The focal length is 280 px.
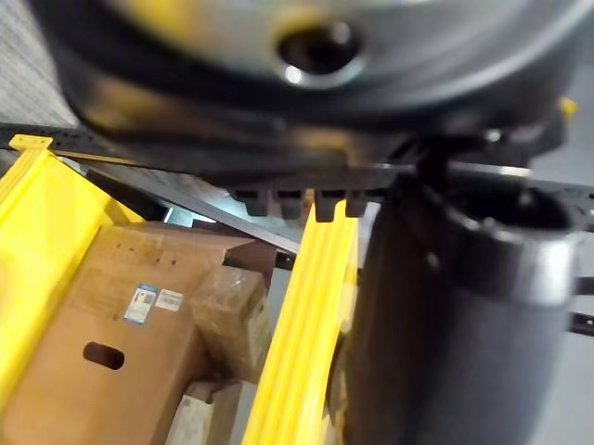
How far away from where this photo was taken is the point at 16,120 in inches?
22.86

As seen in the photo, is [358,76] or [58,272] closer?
[358,76]

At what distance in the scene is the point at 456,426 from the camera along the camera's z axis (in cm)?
6.2

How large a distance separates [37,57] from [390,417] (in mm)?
940

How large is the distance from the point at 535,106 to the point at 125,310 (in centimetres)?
58.7

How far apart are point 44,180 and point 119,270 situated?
0.194m

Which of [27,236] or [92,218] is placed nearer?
[27,236]

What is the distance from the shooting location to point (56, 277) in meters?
0.510

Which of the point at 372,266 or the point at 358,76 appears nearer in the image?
the point at 358,76

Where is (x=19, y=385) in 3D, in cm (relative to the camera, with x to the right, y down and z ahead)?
(-50.2, 24.5, 46.9)

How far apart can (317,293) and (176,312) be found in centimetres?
32.1

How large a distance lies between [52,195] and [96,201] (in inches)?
3.01

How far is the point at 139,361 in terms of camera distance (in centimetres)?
44.6

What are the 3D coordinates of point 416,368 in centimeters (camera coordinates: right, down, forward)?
(2.4, 2.8, 6.2)

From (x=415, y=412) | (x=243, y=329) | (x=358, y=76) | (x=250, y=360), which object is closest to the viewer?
(x=358, y=76)

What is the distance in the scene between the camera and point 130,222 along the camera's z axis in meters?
0.635

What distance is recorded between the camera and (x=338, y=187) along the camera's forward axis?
6.9 centimetres

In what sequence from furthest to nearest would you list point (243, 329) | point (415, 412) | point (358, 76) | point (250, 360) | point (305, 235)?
point (250, 360) → point (243, 329) → point (305, 235) → point (415, 412) → point (358, 76)

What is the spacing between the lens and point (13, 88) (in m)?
0.567

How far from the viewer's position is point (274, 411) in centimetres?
22.0

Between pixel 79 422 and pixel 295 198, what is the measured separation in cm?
57.1

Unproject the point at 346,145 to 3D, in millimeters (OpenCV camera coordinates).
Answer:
(7, -17, 48)

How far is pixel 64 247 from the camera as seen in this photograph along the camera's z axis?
51.5 centimetres
